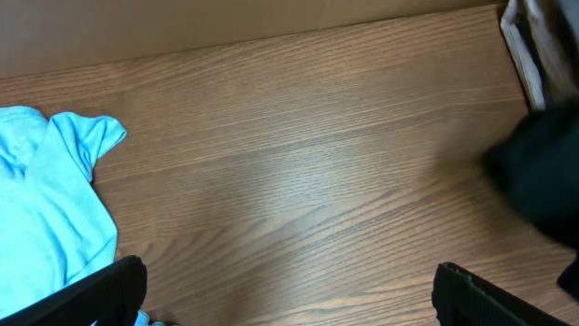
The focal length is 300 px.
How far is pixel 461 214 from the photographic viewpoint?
42.2cm

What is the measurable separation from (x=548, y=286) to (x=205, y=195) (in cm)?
48.7

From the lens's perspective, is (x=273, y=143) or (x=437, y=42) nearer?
(x=273, y=143)

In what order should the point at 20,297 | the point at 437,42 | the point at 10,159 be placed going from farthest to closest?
the point at 437,42 > the point at 10,159 > the point at 20,297

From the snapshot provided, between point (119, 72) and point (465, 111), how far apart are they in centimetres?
50.5

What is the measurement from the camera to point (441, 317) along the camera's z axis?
91 mm

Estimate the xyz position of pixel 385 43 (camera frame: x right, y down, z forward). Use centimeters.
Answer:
(14.6, -18.2, 46.2)

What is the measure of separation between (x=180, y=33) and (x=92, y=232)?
10.74 inches

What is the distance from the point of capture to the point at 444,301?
0.292 feet

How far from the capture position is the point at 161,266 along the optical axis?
381mm

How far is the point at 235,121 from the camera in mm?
423

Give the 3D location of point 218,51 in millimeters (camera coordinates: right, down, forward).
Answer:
(-103, -160, 439)

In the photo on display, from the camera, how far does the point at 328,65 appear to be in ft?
1.471

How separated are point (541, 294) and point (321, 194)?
333mm

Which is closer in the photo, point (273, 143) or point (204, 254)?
point (204, 254)

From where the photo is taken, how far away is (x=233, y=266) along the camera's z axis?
387 mm

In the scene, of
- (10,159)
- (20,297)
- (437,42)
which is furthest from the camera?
(437,42)

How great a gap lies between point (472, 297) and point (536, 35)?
52.3 cm

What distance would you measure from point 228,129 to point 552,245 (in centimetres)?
48.7

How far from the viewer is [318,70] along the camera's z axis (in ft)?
1.463

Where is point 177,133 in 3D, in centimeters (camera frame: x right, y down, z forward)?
(-15.2, -4.1, 41.4)

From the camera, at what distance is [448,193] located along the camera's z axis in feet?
1.398
